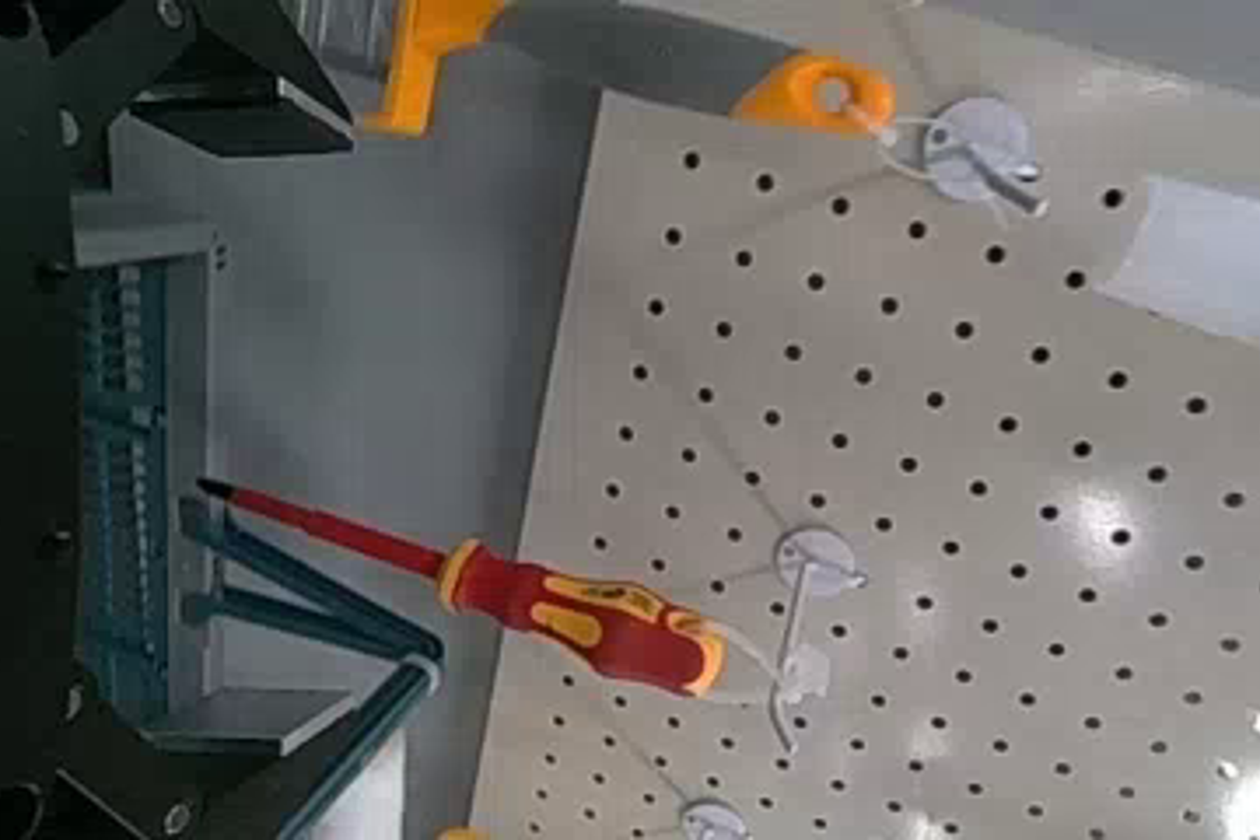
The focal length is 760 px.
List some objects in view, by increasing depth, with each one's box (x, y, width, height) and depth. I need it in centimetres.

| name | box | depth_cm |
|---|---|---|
| orange grey handled tool | [364, 0, 532, 136] | 20.4 |
| orange grey handled tool | [200, 480, 524, 216] | 25.0 |
| metal pegboard hook | [924, 98, 126, 119] | 25.5 |
| metal pegboard hook | [766, 528, 102, 224] | 32.6 |

